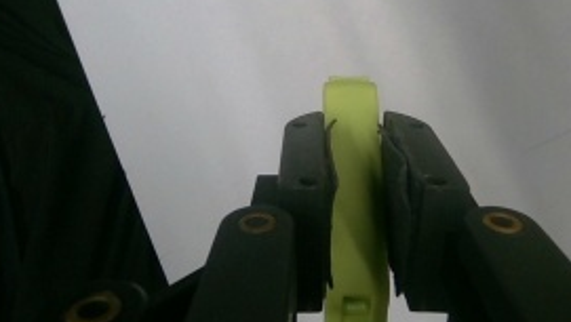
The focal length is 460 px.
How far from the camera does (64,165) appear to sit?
0.332 meters

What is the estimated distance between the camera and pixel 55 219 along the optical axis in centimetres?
32.7

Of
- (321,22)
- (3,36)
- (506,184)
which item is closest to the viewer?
(506,184)

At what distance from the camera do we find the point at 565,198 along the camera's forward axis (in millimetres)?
233

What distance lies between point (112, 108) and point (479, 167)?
0.217m

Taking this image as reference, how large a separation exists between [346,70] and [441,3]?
2.57 inches

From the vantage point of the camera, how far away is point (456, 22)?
0.247m

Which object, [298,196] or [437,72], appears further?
[437,72]

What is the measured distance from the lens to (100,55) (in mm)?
286

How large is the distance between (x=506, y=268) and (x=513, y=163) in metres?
0.201

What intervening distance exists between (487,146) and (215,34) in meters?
0.169

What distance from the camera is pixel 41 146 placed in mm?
333

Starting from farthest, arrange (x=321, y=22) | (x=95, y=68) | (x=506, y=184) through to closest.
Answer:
(x=95, y=68) > (x=321, y=22) > (x=506, y=184)

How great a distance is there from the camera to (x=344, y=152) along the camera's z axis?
0.328ft

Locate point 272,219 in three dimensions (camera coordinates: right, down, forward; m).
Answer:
(-0.002, 0.009, 0.075)

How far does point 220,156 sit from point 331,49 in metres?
0.090

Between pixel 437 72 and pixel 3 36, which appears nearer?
pixel 437 72

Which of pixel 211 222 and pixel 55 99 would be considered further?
pixel 55 99

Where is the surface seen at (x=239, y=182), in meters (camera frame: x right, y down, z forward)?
(-0.026, 0.012, 0.268)

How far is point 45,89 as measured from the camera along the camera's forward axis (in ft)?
1.124

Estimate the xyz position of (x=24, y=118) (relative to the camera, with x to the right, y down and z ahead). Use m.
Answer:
(-0.186, -0.031, 0.337)

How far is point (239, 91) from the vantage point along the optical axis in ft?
0.886

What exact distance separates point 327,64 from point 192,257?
0.446 feet
